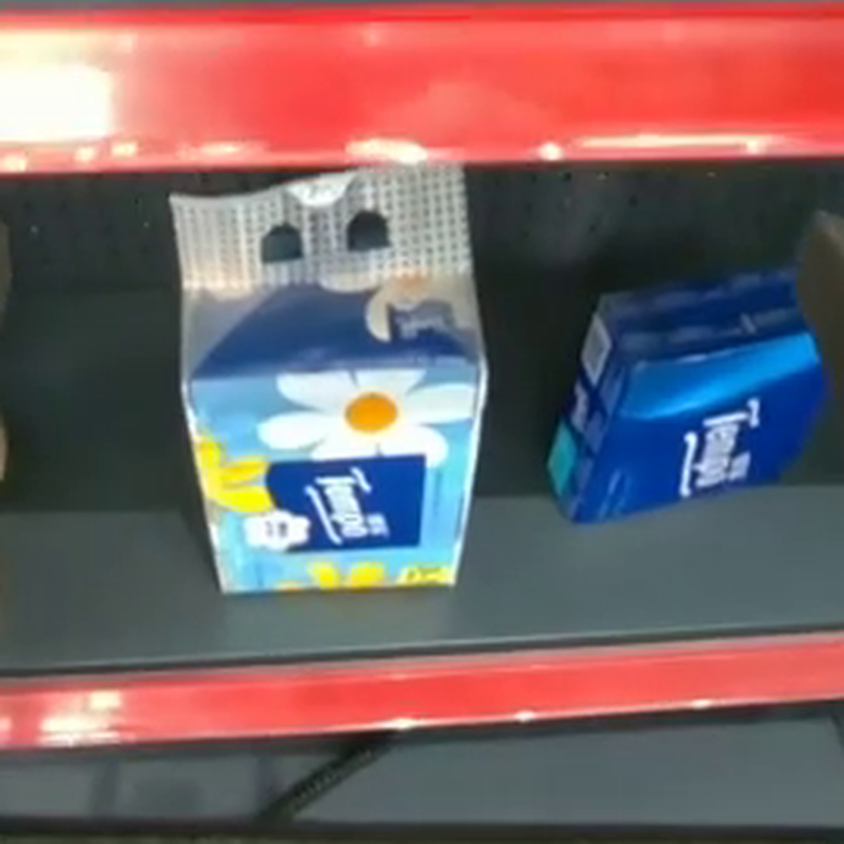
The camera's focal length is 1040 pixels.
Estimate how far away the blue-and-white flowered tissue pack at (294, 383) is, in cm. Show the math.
Physical size ≈ 13.1 cm
Edge pixels: (183, 389), (484, 373)
Apparent size = √((484 − 183)² + (389 − 373)²) = 301 px
Distance from the camera = focal length × physical size ÷ apparent size = 1040 × 13.1 ÷ 301 = 45.3 cm
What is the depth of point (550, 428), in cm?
66.6
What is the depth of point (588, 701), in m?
0.586
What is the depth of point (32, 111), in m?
0.259
